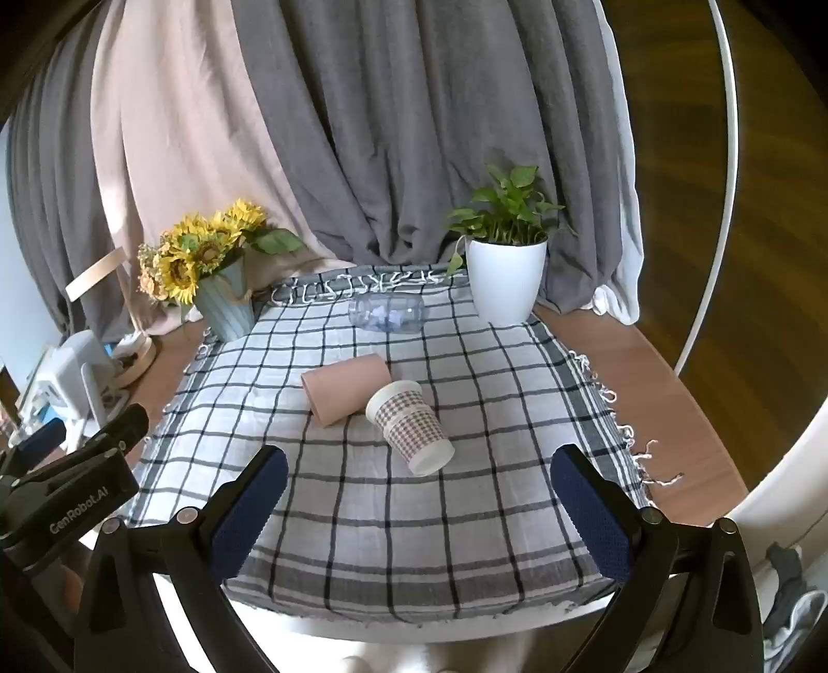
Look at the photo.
**How far do you reckon the checked cloth at pixel (414, 518) is from the sunflower pot at pixel (228, 306)? Round it.**
21 in

**How far is the white plant pot at pixel (507, 282) from the pink cup at pixel (348, 387)? Round it.**
12 in

**What is the depth value of the pink cup at pixel (348, 387)? Round it.**
15 in

**Which sits closer to the camera, the sunflower pot at pixel (228, 306) or the checked cloth at pixel (414, 518), in this frame?**
the checked cloth

**Width of the pink cup at pixel (348, 387) greater than 1 in? Answer yes or no.**
yes

